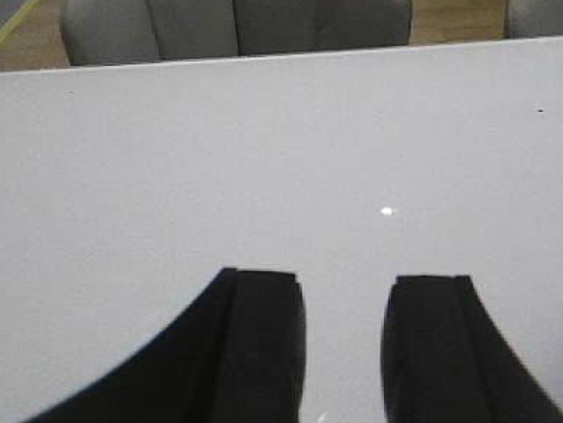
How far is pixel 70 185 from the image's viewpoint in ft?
2.074

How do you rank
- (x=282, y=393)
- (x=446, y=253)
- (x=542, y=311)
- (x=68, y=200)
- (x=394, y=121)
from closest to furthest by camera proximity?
1. (x=282, y=393)
2. (x=542, y=311)
3. (x=446, y=253)
4. (x=68, y=200)
5. (x=394, y=121)

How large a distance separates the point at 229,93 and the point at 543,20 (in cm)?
46.0

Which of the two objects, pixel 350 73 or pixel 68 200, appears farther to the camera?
pixel 350 73

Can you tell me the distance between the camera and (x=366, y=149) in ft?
2.101

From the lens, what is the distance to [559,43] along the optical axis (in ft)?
2.612

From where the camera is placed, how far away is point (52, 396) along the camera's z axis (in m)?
0.445

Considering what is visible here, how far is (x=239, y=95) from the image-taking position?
2.455ft

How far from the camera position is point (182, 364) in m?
0.089

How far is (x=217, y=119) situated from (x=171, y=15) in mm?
400

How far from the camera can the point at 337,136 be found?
0.664 m

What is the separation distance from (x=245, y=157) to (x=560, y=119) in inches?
11.99

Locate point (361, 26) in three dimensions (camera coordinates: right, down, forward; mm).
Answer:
(117, -271, 1011)

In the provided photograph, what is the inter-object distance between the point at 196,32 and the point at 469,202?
2.078ft

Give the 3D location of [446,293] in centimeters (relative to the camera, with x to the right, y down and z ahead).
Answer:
(2.5, 1.2, 10.5)

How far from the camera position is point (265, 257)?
53.0cm

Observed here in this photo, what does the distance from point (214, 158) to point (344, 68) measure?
8.64 inches

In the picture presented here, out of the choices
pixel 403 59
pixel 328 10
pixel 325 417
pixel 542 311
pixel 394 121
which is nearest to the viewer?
pixel 325 417

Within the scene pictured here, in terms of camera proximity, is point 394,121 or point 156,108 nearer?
point 394,121

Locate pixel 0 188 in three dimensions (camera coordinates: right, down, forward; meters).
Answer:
(-0.240, -0.021, 0.637)

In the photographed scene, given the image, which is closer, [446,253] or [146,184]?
[446,253]

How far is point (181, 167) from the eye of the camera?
641 millimetres

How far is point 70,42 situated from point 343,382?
696mm
